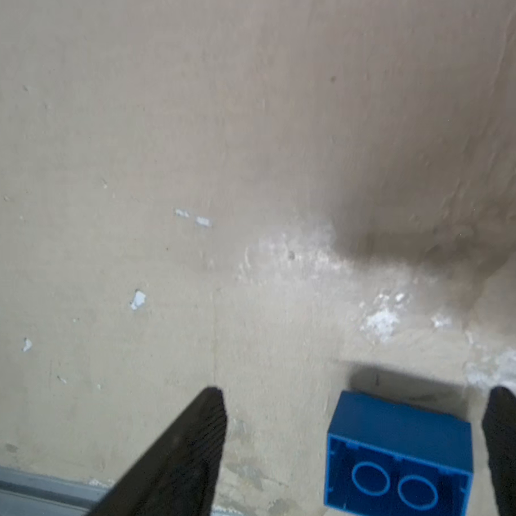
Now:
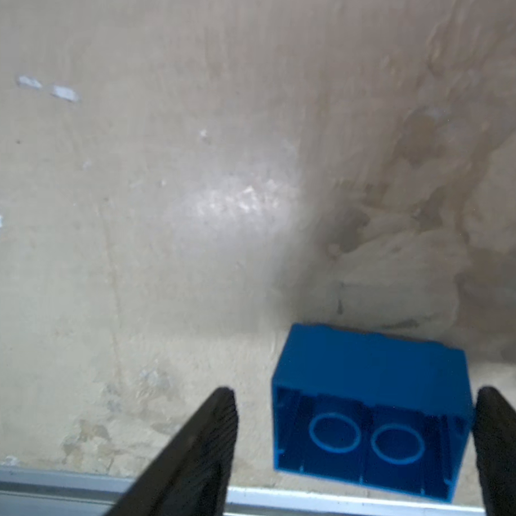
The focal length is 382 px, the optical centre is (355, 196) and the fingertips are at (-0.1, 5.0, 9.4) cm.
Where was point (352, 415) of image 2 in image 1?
[384, 465]
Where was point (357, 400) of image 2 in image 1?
[388, 454]
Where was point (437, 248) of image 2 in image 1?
[450, 342]
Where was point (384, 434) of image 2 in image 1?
[407, 483]
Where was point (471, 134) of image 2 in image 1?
[470, 266]
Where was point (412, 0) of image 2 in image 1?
[430, 183]
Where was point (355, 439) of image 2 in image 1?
[385, 485]
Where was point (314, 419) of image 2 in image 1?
[355, 466]
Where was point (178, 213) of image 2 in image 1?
[266, 303]
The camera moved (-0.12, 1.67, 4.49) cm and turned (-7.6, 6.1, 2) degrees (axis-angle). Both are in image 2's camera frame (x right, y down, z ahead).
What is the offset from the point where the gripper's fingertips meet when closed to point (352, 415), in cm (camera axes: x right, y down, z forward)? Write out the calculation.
Same point in image 1: (384, 465)
Lens distortion: small, but non-square pixels can throw off triangulation
Estimated depth: about 9.4 cm
Right of the camera: about -0.1 cm
Down from the camera: about 5.0 cm
From the fingertips = (right, down, depth) - fingertips = (-0.1, 5.0, 9.4) - (-0.1, 5.0, 9.4) = (0.0, 0.0, 0.0) cm
Would the fingertips close on that exact spot? yes
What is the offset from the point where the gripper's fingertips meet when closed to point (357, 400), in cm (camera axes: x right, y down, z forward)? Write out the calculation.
Same point in image 1: (388, 454)
Lens distortion: small, but non-square pixels can throw off triangulation
Estimated depth: about 9.4 cm
Right of the camera: about 0.0 cm
Down from the camera: about 4.7 cm
From the fingertips = (right, down, depth) - fingertips = (0.0, 4.7, 9.4) - (-0.1, 5.0, 9.4) = (0.1, -0.3, 0.0) cm
Would the fingertips close on that exact spot? yes
